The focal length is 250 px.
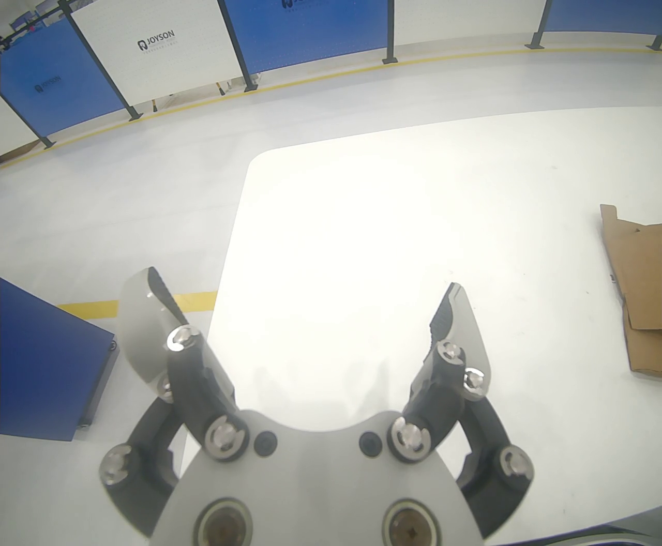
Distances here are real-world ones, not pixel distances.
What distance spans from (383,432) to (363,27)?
3227mm

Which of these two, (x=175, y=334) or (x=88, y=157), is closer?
(x=175, y=334)

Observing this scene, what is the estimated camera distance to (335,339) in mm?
275

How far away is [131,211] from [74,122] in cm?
281.6

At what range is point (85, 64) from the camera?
239.1 cm

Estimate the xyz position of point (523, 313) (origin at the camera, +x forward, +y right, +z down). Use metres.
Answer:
(0.257, 0.216, 0.044)

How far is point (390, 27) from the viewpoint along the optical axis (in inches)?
86.03

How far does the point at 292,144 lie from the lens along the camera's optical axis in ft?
6.080

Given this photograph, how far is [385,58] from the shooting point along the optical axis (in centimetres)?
249.3

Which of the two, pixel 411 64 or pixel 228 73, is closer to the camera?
pixel 411 64

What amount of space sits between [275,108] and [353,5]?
3.672 feet

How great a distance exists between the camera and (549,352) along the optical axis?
0.231 meters

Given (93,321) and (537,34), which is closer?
(93,321)

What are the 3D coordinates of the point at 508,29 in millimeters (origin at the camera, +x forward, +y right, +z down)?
(2106, 1793, -2329)

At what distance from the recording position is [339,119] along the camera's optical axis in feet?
6.454

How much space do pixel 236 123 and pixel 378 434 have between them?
2735 mm

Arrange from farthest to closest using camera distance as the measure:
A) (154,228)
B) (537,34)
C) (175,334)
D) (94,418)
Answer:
(537,34), (154,228), (94,418), (175,334)

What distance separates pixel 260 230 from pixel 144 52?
344.9 cm

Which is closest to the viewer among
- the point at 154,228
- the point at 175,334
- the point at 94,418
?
the point at 175,334

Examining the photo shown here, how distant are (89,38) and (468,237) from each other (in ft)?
12.765

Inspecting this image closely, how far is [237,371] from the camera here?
27.2 centimetres

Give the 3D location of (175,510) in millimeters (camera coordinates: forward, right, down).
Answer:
(49, -32, 51)

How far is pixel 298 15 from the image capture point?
2.116 m
